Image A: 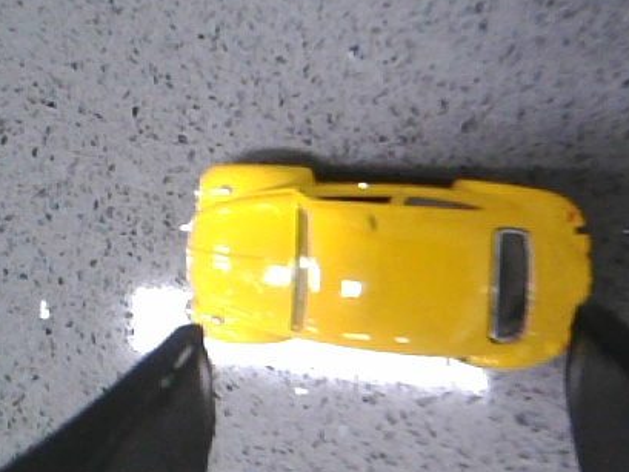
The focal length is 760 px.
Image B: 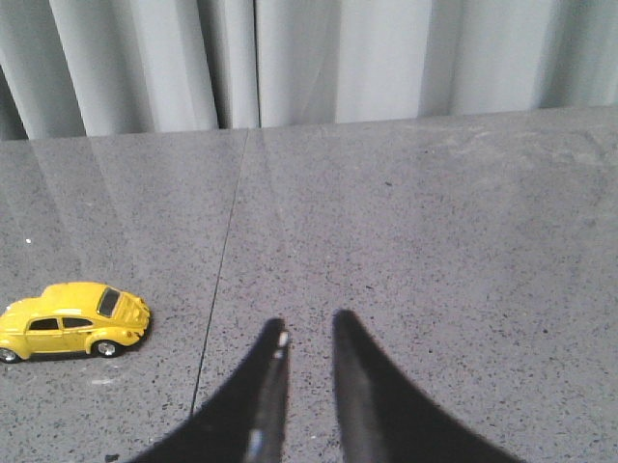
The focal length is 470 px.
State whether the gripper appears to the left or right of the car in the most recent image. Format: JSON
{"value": "right"}
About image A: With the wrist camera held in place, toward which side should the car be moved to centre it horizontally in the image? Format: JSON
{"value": "left"}
